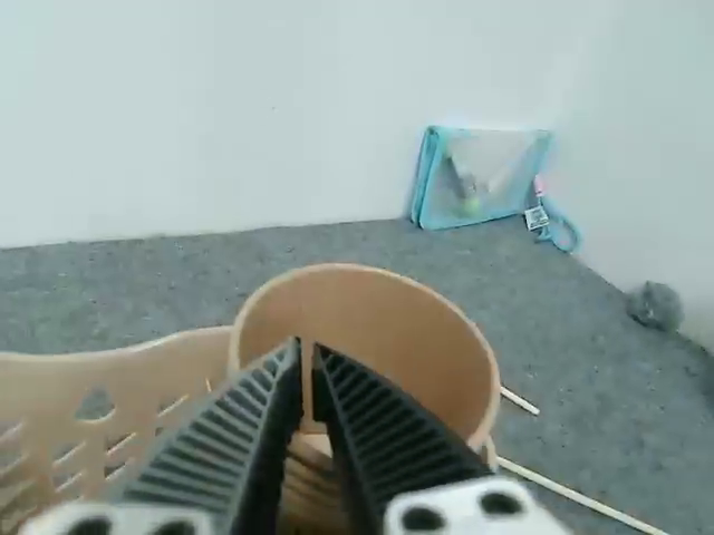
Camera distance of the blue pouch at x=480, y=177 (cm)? 65.5 cm or so.
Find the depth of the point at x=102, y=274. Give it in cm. 39.6 cm.
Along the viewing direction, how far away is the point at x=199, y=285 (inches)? Maybe 16.4 in.
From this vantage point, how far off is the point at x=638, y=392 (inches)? Roughly 18.0 in.
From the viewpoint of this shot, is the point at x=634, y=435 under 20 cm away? No.
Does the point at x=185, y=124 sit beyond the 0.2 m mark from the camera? Yes.
